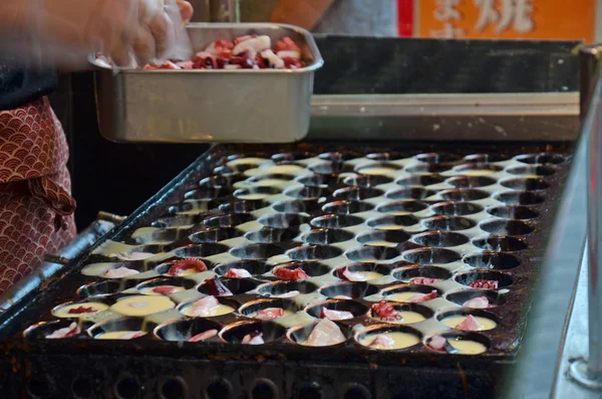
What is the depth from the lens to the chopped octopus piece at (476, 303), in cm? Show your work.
Opposite edges: (462, 305), (488, 301)
Actual size parallel to the image plane: about 2.1 cm
Apparent size = sqrt((488 - 462)^2 + (305 - 301)^2) = 26 px
Focal length: about 1900 px
Distance from the camera = focal length * actual size / apparent size = 1900 * 2.1 / 26 = 153.5 cm
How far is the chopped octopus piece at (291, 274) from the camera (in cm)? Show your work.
Opposite edges: (273, 273), (307, 274)
Actual size parallel to the image plane: about 2.7 cm
Apparent size = sqrt((307 - 273)^2 + (274 - 273)^2) = 34 px
Distance from the camera = focal length * actual size / apparent size = 1900 * 2.7 / 34 = 150.9 cm
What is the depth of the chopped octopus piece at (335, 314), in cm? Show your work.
Opposite edges: (320, 311), (353, 317)
Actual size parallel to the image plane: about 2.6 cm
Apparent size = sqrt((353 - 320)^2 + (317 - 311)^2) = 34 px
Distance from the camera = focal length * actual size / apparent size = 1900 * 2.6 / 34 = 145.3 cm
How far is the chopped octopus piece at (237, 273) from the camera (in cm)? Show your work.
Opposite edges: (224, 274), (251, 274)
Actual size parallel to the image plane: about 2.2 cm
Apparent size = 251 - 224 = 27 px
Distance from the camera = focal length * actual size / apparent size = 1900 * 2.2 / 27 = 154.8 cm
